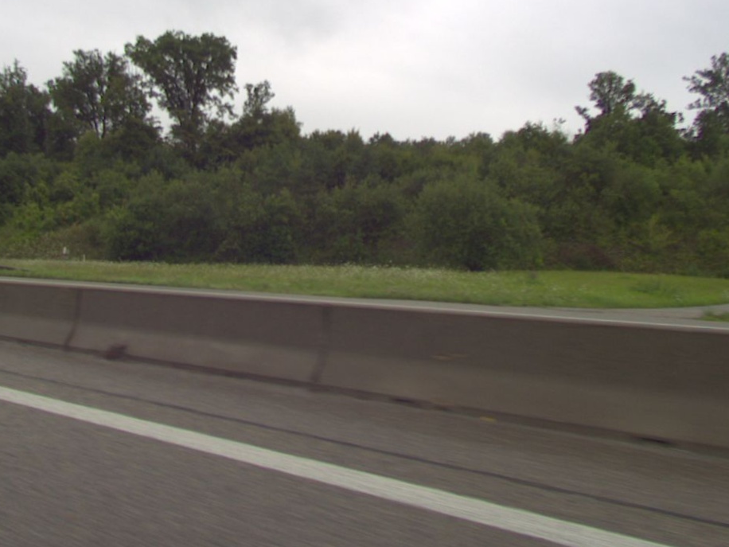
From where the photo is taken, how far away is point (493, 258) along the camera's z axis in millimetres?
52153

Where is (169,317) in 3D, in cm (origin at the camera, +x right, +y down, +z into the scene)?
(-224, 49, 898)

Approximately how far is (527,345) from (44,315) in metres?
6.71

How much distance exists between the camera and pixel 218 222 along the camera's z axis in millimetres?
77709

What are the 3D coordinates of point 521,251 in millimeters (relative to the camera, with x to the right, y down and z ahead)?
(9665, -1462, 52304)

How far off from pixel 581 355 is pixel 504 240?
4670 cm

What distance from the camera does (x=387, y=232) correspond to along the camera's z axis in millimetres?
81005

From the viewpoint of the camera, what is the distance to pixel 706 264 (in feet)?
279

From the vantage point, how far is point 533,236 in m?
53.3

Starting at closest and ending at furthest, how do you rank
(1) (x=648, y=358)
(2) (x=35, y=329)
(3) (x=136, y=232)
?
(1) (x=648, y=358), (2) (x=35, y=329), (3) (x=136, y=232)

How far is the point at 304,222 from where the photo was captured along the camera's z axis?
260ft

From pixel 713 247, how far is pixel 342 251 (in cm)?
3675

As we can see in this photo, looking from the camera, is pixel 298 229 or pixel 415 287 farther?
pixel 298 229

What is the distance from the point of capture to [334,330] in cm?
768

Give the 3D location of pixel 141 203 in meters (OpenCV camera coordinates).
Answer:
(-22.01, -6.67, 76.09)

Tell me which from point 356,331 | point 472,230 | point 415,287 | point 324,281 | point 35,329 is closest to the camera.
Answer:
point 356,331

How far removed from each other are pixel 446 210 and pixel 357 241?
2697cm

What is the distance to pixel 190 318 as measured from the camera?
8737 millimetres

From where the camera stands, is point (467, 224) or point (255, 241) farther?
point (255, 241)

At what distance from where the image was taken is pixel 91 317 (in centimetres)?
976

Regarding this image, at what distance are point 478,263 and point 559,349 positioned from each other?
46.6 meters

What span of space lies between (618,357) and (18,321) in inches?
314

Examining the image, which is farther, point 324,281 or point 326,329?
point 324,281
